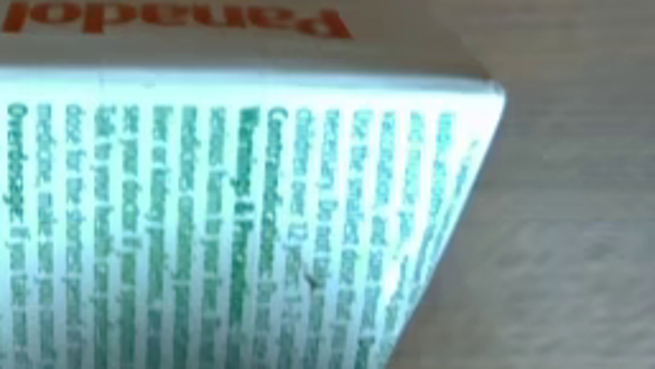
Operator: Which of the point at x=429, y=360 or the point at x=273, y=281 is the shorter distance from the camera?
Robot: The point at x=273, y=281.
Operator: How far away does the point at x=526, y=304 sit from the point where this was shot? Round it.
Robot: 8 inches.
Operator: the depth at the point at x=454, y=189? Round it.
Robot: 3 inches.
